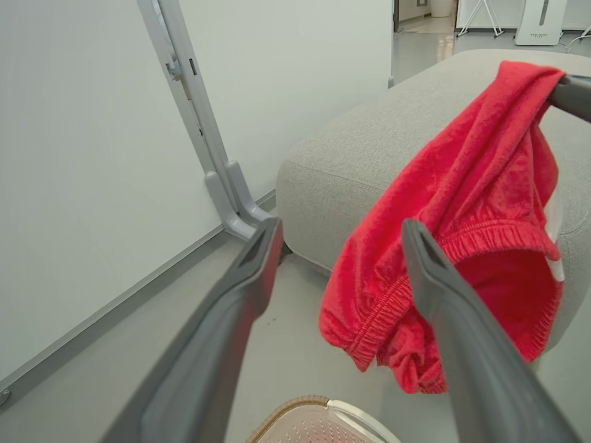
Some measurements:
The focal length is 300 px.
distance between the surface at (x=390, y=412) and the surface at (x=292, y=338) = 235 mm
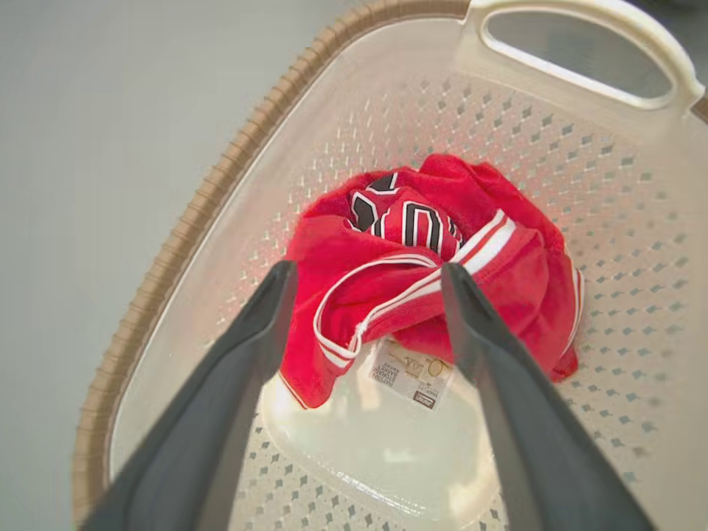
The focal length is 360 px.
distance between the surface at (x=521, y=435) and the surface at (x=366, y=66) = 182 mm
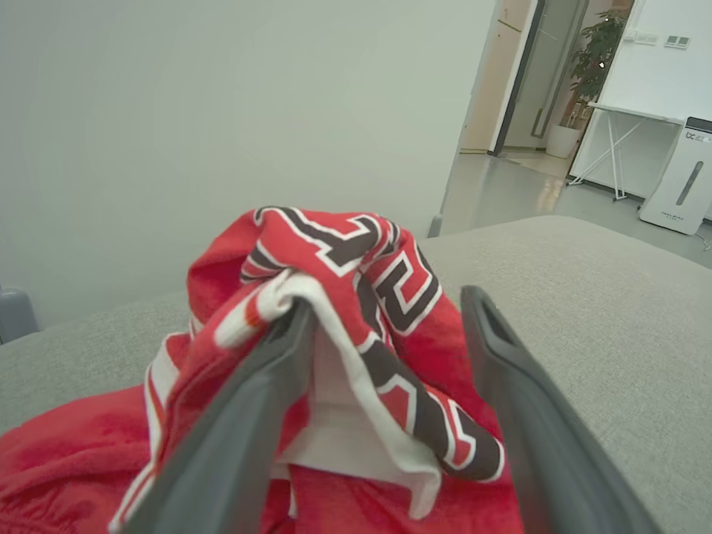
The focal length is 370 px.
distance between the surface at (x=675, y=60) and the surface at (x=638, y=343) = 3320 mm
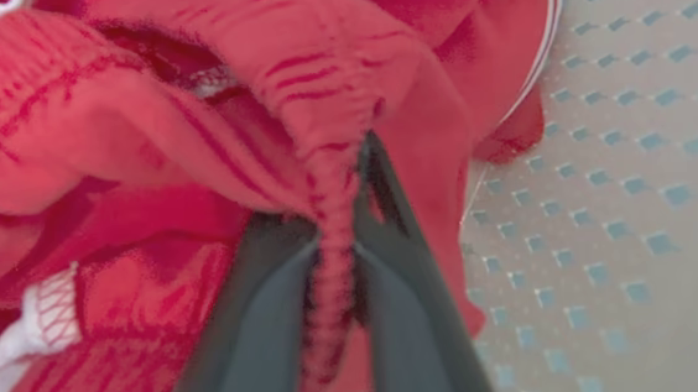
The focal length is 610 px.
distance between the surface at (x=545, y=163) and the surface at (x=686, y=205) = 67 mm
